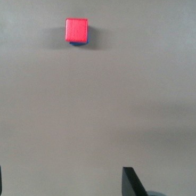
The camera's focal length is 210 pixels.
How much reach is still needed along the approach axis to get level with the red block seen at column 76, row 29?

About 315 millimeters.

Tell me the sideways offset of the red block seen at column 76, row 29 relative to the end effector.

Maybe 11 millimeters right.

